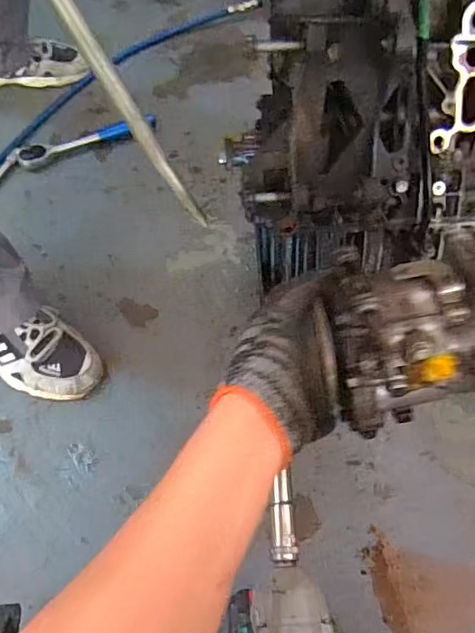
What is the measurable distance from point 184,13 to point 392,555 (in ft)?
3.869

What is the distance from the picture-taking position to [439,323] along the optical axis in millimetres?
404

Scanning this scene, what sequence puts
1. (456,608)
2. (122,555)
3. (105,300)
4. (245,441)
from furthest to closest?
1. (105,300)
2. (456,608)
3. (245,441)
4. (122,555)

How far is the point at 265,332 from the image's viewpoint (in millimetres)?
373

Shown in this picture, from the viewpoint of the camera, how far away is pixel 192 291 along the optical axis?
0.825 m

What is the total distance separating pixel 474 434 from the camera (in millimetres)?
727

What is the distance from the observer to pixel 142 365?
2.505 feet

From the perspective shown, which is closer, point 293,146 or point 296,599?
point 296,599

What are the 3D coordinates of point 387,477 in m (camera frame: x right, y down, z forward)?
(0.196, 0.211, 0.694)

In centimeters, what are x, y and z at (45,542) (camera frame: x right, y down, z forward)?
(-23.2, 27.4, 65.1)

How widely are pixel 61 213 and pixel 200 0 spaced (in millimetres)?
669

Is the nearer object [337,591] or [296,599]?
[296,599]

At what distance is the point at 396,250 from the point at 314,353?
0.928ft

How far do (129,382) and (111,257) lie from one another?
217mm

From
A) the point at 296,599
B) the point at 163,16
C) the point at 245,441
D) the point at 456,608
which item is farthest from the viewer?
the point at 163,16

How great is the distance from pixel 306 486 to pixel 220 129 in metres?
0.682

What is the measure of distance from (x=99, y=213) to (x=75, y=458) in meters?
0.404

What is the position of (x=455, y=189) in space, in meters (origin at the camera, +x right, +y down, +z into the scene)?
(0.246, -0.144, 0.606)

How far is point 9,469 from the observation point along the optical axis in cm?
68.5

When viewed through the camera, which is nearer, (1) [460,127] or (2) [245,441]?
(2) [245,441]

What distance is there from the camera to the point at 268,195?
0.532m

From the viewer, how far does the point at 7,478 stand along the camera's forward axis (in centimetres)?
67.9

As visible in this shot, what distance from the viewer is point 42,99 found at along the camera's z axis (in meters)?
1.074
